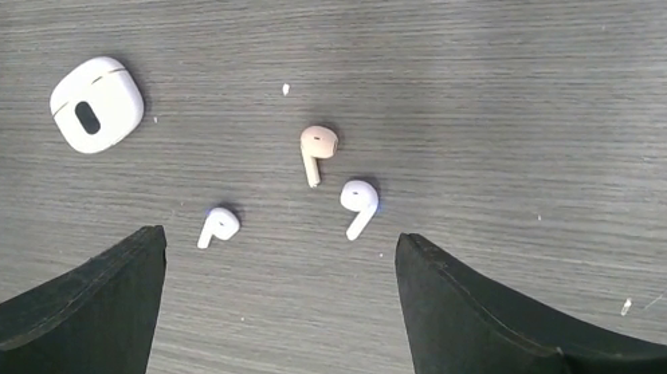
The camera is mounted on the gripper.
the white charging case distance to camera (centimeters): 27.7
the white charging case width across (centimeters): 5.0
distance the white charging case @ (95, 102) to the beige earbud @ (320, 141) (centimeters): 12.2
